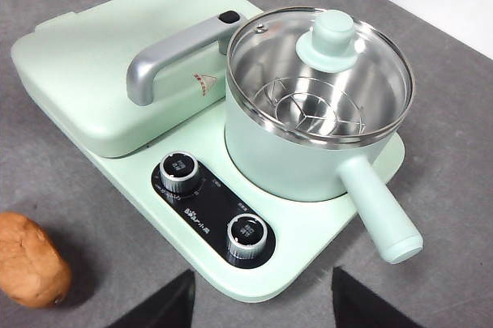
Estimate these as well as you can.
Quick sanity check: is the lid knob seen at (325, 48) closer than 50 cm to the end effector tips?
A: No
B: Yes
B
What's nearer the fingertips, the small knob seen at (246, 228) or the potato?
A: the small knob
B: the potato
A
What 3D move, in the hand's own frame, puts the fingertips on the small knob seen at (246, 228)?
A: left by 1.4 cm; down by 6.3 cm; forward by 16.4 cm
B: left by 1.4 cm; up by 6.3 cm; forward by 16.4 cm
A
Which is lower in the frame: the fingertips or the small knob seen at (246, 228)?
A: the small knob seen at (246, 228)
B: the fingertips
B
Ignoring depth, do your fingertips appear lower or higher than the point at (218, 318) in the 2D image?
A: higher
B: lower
A
